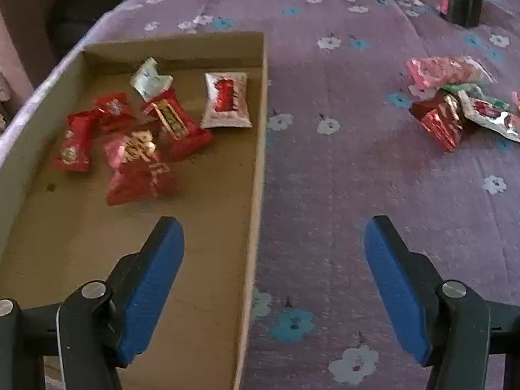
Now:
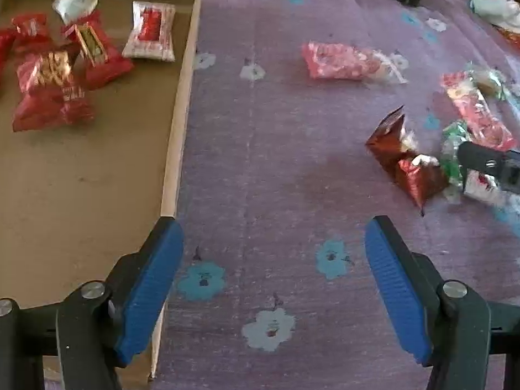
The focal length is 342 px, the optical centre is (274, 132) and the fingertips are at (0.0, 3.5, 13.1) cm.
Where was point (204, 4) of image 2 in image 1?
[272, 65]
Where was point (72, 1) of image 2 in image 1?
[148, 79]
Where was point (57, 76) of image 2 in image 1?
[143, 153]
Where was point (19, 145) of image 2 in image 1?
[114, 216]
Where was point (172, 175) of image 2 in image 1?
[254, 228]
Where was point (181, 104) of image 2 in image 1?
[259, 164]
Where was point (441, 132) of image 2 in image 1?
[515, 154]
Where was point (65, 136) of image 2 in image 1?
[156, 207]
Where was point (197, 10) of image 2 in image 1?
[266, 72]
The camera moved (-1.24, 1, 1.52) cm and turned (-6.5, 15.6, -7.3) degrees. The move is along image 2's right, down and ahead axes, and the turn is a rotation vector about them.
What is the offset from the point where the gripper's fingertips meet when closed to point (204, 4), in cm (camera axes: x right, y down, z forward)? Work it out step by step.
Same point in image 1: (272, 65)
Lens distortion: too large to triangulate
Depth ≈ 29.4 cm
Right of the camera ≈ -6.4 cm
Down from the camera ≈ -11.8 cm
Offset = (right, down, depth) − fingertips = (-6.4, -11.8, 29.4) − (0.0, 3.5, 13.1) = (-6.4, -15.3, 16.3) cm
Would closing now pinch that exact spot? no
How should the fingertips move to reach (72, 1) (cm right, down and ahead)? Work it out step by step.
Same point in image 1: (148, 79)
Lens distortion: too large to triangulate
Depth ≈ 22.8 cm
Right of the camera ≈ -16.4 cm
Down from the camera ≈ -10.7 cm
Offset = (right, down, depth) − fingertips = (-16.4, -10.7, 22.8) − (0.0, 3.5, 13.1) = (-16.4, -14.2, 9.7) cm
Would closing now pinch that exact spot? no
